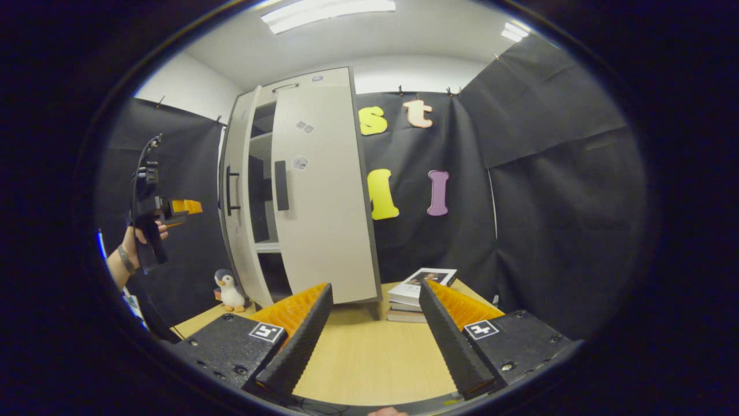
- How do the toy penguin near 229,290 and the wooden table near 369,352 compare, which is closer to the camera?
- The wooden table
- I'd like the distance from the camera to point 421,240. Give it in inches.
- Around 40.3 in
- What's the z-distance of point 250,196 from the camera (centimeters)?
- Around 66.3 cm
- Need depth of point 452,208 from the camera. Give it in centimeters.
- Around 101.0 cm
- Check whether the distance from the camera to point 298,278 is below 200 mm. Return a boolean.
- False
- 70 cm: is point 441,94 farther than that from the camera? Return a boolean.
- True
